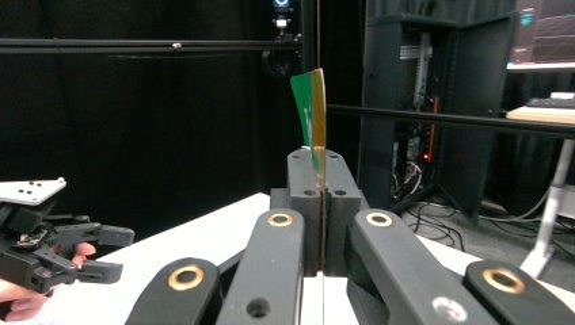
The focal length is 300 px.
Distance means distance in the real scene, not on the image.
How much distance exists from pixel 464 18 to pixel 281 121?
1325 mm

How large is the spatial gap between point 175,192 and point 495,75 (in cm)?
155.0

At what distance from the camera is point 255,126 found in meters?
1.511

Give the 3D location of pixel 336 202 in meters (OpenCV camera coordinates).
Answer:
(0.014, 0.011, 0.080)

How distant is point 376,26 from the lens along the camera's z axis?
1.479 m

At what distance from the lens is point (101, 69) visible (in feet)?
3.374

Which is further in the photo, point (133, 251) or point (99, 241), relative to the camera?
point (133, 251)

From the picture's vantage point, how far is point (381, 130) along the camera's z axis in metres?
1.595

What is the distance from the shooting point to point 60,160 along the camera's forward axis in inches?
39.83

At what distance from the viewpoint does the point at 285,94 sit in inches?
62.80

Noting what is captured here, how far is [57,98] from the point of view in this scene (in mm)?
969

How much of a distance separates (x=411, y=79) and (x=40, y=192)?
2.004m

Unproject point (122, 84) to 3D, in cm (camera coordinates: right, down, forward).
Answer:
(-60.7, -28.8, 108.3)

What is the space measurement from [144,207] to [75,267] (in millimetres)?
1007

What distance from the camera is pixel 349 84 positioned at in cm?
149.7

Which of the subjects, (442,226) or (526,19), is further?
(442,226)

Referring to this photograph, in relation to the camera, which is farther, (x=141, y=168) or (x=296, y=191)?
(x=141, y=168)

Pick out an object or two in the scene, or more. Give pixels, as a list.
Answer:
- pouch [312,115]
